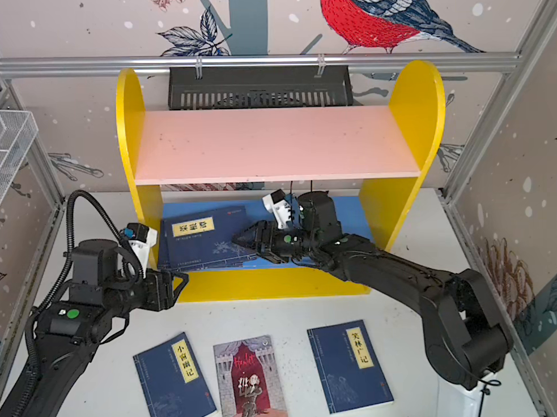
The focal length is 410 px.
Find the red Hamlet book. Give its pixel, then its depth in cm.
(252, 402), 83.9 cm
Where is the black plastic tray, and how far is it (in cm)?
(205, 91), 95.5 cm
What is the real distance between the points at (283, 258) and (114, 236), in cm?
35.6
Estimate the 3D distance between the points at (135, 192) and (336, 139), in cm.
37.8
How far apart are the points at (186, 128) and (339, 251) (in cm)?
36.3
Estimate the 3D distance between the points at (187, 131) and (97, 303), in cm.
36.1
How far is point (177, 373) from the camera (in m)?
0.875
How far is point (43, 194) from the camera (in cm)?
121.7
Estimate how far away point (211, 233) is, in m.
0.908
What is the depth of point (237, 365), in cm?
88.9
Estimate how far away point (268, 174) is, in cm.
69.4
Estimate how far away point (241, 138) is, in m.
0.760
